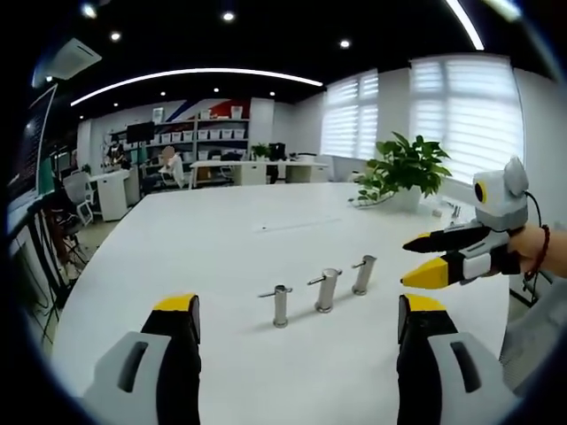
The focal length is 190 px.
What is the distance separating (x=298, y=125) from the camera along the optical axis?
17.812 ft

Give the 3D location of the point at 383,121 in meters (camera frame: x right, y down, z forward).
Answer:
(1.492, -1.570, 2.638)

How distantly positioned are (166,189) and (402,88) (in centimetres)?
502.6

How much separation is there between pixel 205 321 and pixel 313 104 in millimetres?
5577

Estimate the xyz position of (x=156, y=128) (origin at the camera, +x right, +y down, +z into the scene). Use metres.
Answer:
(-3.923, -2.438, 3.831)

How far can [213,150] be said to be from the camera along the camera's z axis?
186.06 inches

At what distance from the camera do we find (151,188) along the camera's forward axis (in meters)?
3.24

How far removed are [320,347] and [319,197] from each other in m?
0.74

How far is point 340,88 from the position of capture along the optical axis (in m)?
3.57

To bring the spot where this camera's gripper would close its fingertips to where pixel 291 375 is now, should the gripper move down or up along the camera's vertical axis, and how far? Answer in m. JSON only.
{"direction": "down", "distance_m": 0.109}

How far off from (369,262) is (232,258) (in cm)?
25.3

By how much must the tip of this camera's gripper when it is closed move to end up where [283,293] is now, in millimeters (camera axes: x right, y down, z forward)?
(-15, 27, 76)

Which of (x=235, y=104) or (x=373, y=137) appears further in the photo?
(x=235, y=104)

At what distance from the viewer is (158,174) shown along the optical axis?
3296mm

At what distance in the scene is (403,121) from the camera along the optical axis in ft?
7.46

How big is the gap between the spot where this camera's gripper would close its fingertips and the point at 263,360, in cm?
11.7

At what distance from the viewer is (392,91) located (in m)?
2.30

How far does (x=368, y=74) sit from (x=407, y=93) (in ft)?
3.65

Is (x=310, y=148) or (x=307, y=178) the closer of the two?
(x=307, y=178)

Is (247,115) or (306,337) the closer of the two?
(306,337)

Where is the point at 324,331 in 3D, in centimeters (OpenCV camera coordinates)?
(3.8, 14.9, 20.4)

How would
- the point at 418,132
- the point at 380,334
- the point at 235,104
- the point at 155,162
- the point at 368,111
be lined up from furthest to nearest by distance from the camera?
the point at 235,104 > the point at 155,162 > the point at 368,111 > the point at 418,132 > the point at 380,334

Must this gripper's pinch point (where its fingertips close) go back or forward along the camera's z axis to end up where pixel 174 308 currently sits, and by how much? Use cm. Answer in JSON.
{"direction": "back", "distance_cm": 4.1}

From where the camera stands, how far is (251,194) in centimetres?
86.4

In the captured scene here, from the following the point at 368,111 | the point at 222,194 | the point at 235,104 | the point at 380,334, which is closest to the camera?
the point at 380,334

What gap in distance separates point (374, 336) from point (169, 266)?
36.4cm

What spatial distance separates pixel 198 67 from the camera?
2745 millimetres
